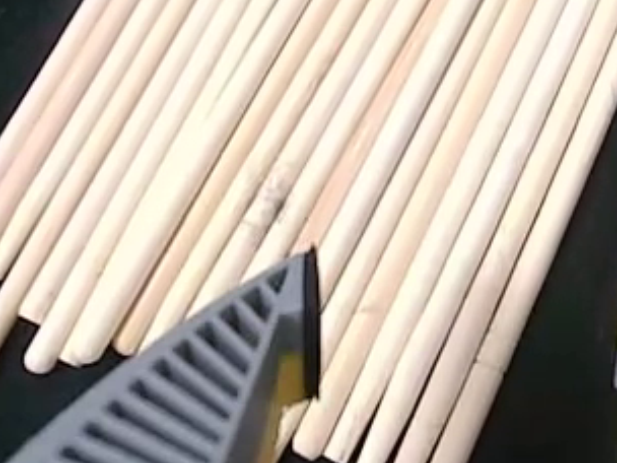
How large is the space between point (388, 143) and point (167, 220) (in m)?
0.044

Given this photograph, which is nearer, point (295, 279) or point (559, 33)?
point (295, 279)

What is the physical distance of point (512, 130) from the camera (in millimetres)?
169

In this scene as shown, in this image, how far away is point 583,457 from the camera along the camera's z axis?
0.155 meters

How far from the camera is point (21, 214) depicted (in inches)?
7.06

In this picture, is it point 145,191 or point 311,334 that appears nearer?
point 311,334

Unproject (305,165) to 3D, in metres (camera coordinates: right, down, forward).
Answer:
(-0.001, -0.012, 0.173)

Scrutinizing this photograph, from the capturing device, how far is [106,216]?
0.176 metres

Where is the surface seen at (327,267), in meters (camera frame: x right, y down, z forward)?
(0.004, 0.006, 0.167)

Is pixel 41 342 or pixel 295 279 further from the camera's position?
pixel 41 342

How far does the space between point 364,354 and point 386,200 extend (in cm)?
2.8

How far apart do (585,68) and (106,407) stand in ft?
0.367

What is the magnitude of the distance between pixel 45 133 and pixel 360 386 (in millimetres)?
79

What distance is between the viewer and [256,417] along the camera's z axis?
10.8cm

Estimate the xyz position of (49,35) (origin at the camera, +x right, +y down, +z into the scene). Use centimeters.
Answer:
(-5.4, -4.1, 19.2)

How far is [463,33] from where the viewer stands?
6.94 inches

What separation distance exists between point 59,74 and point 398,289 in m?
0.081

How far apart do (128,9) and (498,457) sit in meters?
0.113

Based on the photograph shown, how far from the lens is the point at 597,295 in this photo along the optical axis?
162 millimetres

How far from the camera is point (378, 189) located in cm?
17.0

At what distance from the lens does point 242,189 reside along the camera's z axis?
174mm
